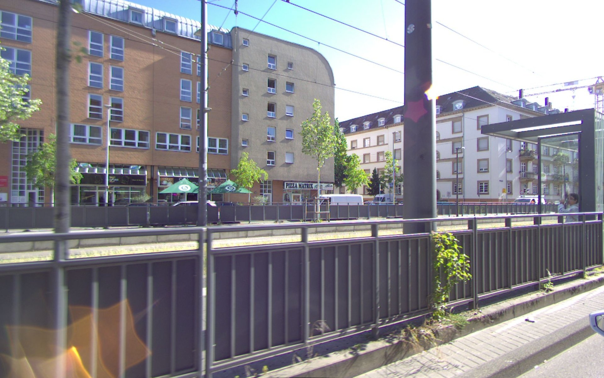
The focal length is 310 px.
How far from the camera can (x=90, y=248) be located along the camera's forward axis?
8.18 meters

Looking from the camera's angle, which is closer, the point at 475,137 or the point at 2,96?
the point at 2,96

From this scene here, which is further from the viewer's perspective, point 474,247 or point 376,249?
point 376,249

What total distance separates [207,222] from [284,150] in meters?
24.4

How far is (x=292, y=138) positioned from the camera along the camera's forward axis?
123ft

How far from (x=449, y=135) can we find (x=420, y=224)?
53169 mm

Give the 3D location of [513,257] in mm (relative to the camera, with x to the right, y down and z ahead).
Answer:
(2599, 791, 3846)

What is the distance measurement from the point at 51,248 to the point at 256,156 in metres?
27.2

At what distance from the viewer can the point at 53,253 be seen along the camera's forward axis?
7.55 m

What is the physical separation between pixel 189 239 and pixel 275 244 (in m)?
3.27

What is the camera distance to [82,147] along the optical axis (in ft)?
90.3

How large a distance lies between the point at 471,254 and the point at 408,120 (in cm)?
155

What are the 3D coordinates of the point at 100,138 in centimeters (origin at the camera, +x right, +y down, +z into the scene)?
(-1865, -467, 2831)

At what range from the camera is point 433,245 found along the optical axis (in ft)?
9.83

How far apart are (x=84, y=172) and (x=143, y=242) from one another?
22982mm

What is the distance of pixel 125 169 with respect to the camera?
29087mm

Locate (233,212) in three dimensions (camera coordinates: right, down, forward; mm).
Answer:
(-3259, 955, 14285)

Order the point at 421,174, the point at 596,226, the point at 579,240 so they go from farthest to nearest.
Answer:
the point at 596,226
the point at 579,240
the point at 421,174

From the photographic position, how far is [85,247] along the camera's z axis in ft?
27.4

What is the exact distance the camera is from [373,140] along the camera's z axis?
6277 cm

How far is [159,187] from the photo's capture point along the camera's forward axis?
103ft

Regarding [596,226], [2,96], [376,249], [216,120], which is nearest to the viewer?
[596,226]

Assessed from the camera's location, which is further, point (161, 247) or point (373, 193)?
point (373, 193)
